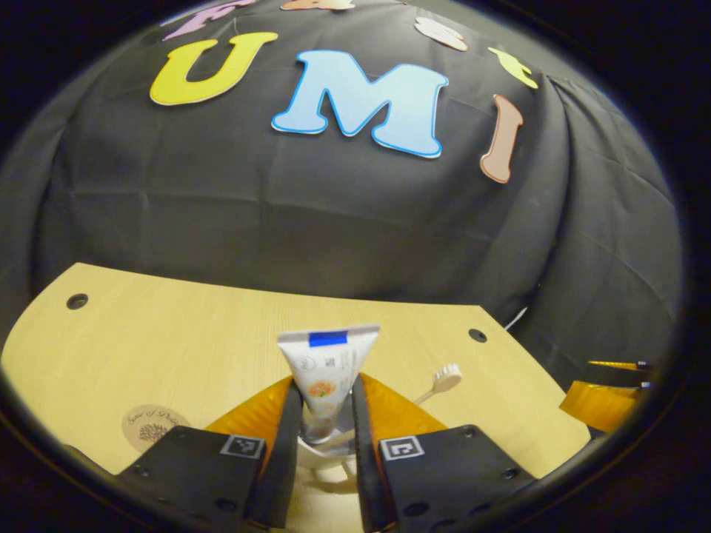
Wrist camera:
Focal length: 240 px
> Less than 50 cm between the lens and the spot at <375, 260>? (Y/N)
N
